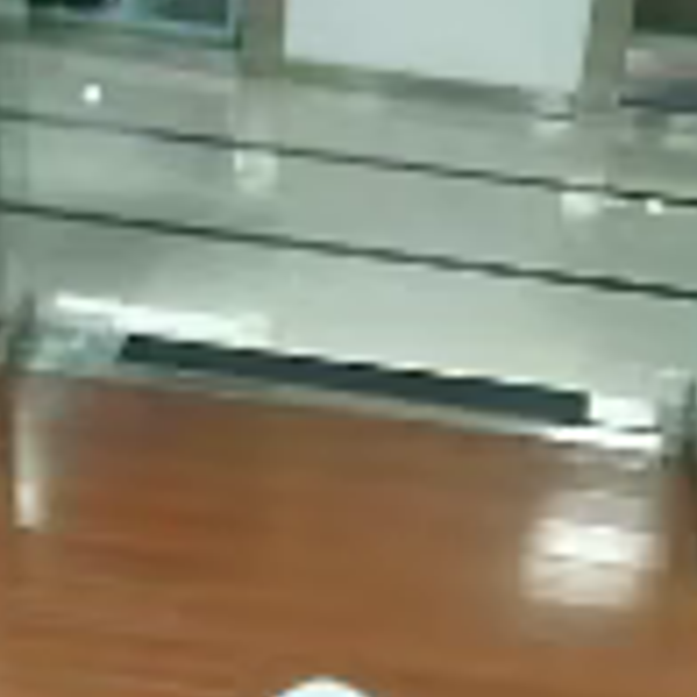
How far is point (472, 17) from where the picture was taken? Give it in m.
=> Somewhere near 2.60 meters.
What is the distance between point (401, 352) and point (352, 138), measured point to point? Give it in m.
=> They're about 0.39 meters apart.
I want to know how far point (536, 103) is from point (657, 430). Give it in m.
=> approx 0.59 meters
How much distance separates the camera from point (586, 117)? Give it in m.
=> 2.64 meters.
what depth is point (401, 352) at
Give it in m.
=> Looks like 2.85 meters.
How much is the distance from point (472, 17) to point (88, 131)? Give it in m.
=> 0.65 meters or so.
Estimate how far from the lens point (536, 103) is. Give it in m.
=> I'd say 2.64 meters.
